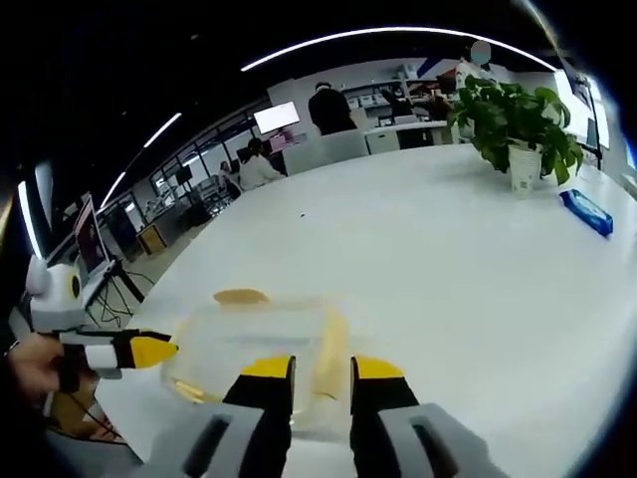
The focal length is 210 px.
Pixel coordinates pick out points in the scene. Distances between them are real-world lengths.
Going straight from the spot at pixel (332, 77) to the spot at pixel (239, 233) covers 4.841 m.
Straight-line distance, the spot at pixel (241, 357) to the spot at pixel (314, 248): 0.225 m.
Checking the spot at pixel (241, 357) against the spot at pixel (314, 248), the one with less depth is the spot at pixel (241, 357).
Between the spot at pixel (281, 286) and the spot at pixel (332, 77), the nearer to the camera turns out to be the spot at pixel (281, 286).
In terms of distance to the camera, between the spot at pixel (295, 110) and the spot at pixel (239, 233) the larger belongs to the spot at pixel (295, 110).
